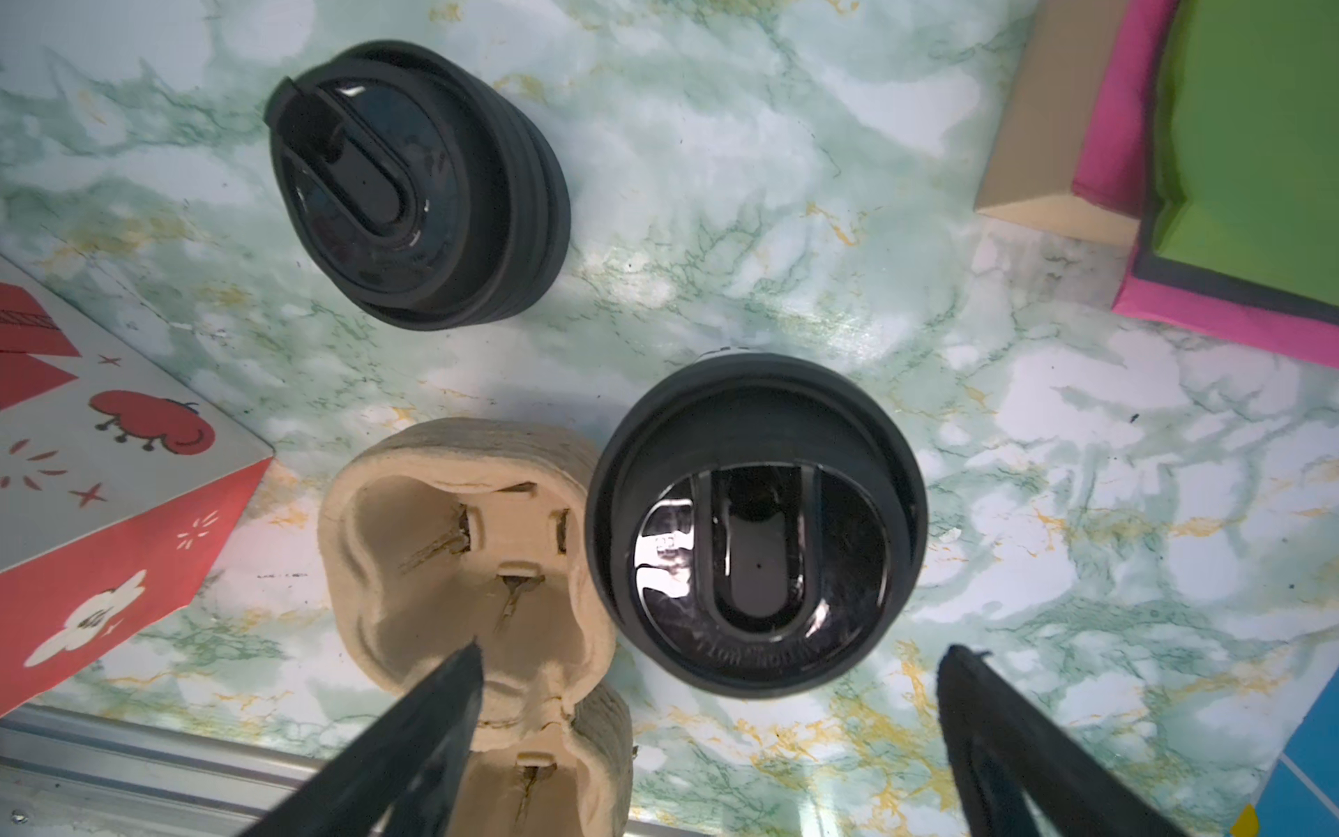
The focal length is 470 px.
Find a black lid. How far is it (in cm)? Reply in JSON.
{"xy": [755, 513], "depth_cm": 10.4}
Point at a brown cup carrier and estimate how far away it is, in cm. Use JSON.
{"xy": [453, 515], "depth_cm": 20.5}
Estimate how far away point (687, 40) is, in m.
0.187
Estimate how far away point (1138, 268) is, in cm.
14.8
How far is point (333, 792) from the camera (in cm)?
6.3
